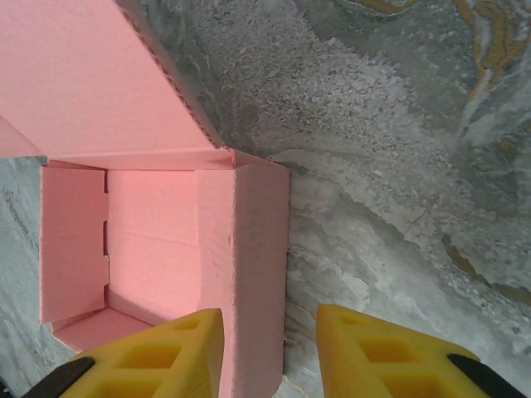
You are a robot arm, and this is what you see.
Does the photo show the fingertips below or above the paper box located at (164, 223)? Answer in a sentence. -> In the photo, the fingertips are below the paper box located at (164, 223).
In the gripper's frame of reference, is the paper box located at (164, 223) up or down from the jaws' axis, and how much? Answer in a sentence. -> Shift 2.2 cm down.
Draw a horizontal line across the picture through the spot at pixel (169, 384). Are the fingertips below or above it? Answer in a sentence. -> In the picture, the fingertips are above the spot at pixel (169, 384).
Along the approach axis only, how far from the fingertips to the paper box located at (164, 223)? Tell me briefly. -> Approx. 9.6 cm.
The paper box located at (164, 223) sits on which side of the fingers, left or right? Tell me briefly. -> Left!
